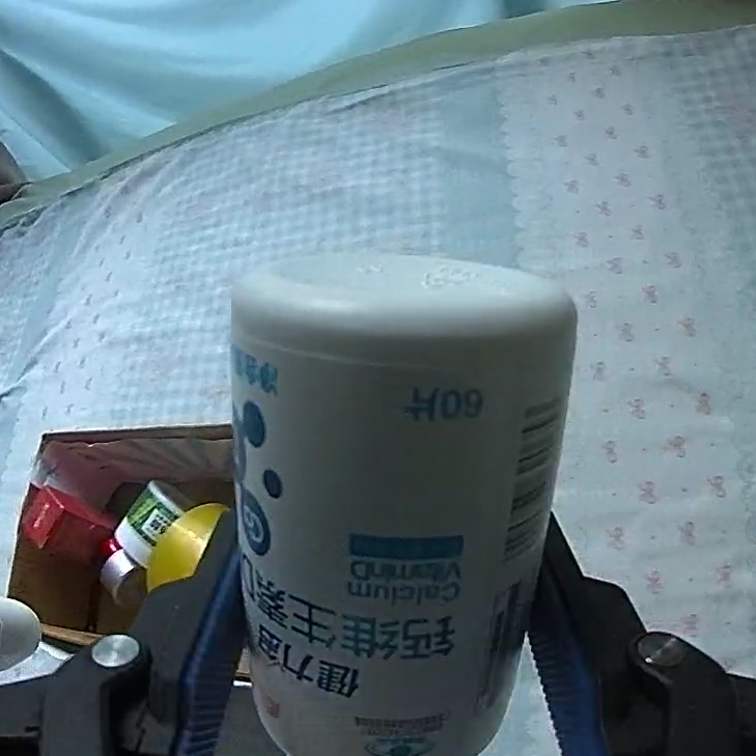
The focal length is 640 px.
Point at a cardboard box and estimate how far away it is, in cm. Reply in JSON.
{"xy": [89, 465], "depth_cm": 52.4}
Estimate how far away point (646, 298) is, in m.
0.44
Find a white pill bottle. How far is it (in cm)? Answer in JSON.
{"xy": [400, 394], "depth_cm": 7.1}
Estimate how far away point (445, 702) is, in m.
0.09
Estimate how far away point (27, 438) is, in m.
0.65
